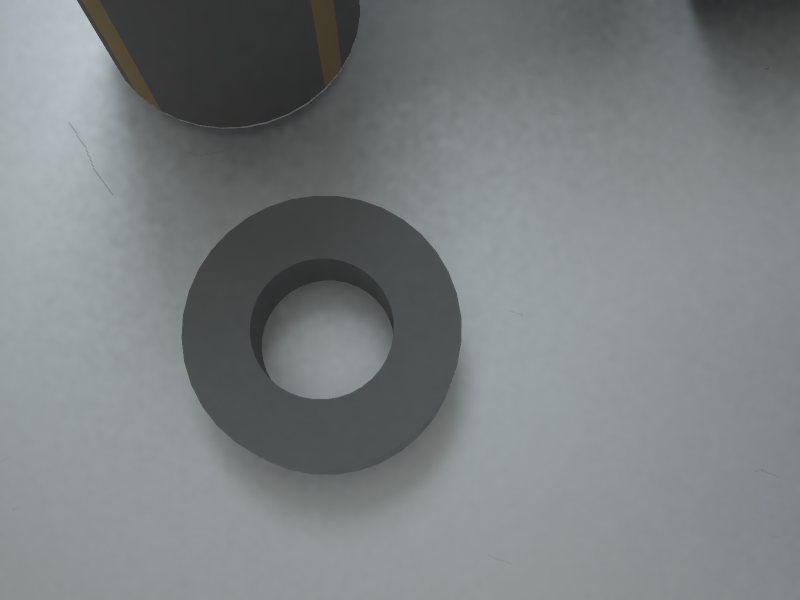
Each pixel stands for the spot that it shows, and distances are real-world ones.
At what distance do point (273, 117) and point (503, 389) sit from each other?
0.289 feet

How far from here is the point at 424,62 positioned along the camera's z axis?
24.7 cm

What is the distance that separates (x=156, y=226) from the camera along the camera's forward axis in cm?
23.6

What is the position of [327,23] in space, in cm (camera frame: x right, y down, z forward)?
(-1.6, -6.3, 21.5)

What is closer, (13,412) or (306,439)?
(306,439)

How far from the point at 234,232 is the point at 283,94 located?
0.122ft

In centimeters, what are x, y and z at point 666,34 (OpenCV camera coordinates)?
(7.0, -7.0, 24.9)

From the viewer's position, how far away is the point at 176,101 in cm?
22.6

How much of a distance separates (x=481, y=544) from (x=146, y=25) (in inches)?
5.29

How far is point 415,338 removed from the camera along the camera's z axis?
209 millimetres

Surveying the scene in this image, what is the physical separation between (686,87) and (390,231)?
91mm

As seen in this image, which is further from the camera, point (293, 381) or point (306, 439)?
point (293, 381)

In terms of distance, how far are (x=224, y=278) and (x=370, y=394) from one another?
42 millimetres

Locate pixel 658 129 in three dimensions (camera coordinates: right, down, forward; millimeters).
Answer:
(66, -44, 242)

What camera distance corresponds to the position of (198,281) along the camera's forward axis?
0.697 feet

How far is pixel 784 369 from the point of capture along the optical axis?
0.745 ft

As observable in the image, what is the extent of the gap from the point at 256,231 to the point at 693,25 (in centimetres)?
12.8

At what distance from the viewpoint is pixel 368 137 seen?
0.792ft

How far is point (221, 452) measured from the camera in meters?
0.222

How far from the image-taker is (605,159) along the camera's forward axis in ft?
0.788
